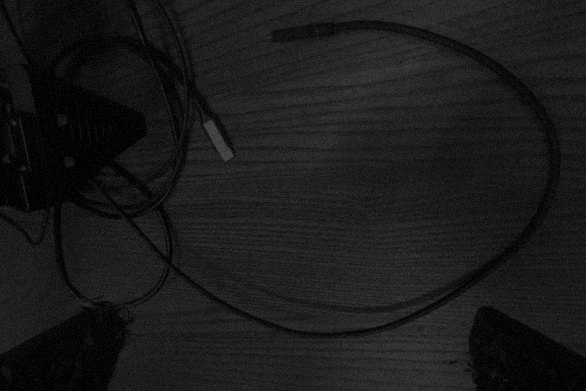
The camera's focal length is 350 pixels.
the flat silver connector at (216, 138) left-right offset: 58 mm left
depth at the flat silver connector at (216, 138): 236 mm
